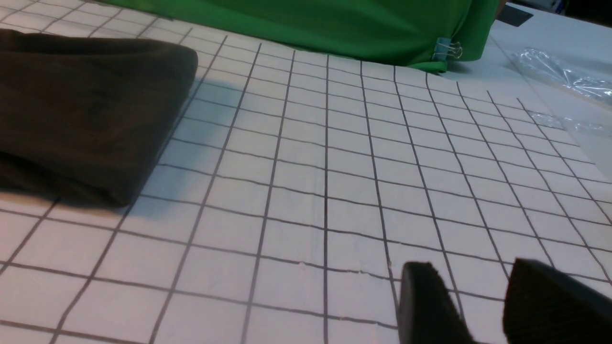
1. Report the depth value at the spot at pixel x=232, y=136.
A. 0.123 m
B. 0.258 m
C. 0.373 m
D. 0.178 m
C.
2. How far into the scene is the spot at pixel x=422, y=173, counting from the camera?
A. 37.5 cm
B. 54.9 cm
A.
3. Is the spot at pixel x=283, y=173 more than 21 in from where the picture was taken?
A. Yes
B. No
B.
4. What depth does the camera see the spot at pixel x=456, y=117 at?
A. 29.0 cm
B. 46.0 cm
B.
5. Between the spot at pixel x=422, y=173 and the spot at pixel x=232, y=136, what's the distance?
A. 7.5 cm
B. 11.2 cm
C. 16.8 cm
C.
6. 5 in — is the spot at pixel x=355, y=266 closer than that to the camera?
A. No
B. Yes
A.
